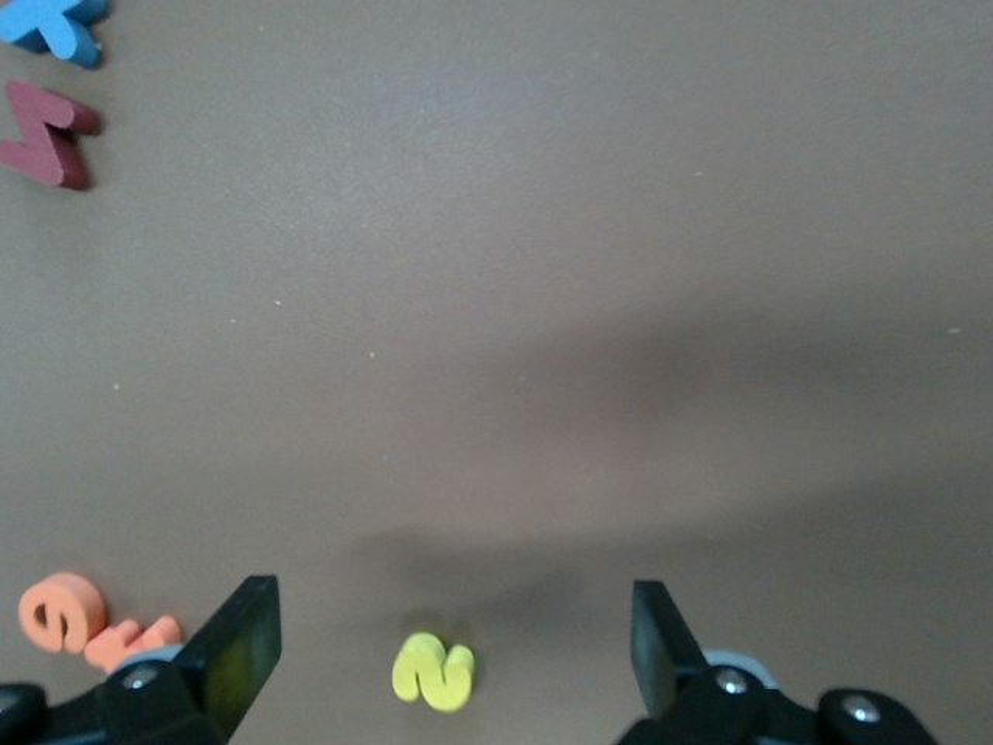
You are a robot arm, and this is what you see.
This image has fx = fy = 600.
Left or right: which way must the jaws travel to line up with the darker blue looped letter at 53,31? Looks like left.
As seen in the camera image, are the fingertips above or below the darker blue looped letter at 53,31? In the camera image, the fingertips are below the darker blue looped letter at 53,31.
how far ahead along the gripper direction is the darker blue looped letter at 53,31 0.015 meters more.
